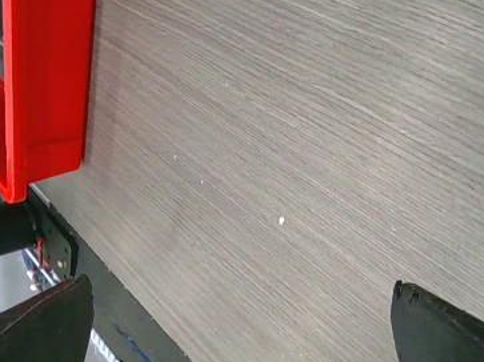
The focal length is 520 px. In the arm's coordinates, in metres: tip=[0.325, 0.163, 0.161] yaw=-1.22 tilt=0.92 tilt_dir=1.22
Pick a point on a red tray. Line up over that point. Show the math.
Red tray: at (22, 124)
Where the gripper would land: (462, 197)
Error right in the picture ≈ -0.341 m
Error up in the picture ≈ 0.005 m
Picture right, in the arm's axes = (cos(yaw), sin(yaw)) = (cos(-1.22), sin(-1.22)) = (0.344, -0.939)
Picture up, in the arm's axes = (-sin(yaw), cos(yaw)) = (0.939, 0.344)
Move = error right × picture right + error up × picture up = -0.341 × (0.344, -0.939) + 0.005 × (0.939, 0.344) = (-0.113, 0.322) m
Target = tip + move = (0.325, 0.163) + (-0.113, 0.322) = (0.212, 0.485) m
Length of the move = √((-0.113)² + 0.322²) = 0.341 m
Already lined up (within 0.02 m)? 0.341 ≥ 0.02, so no
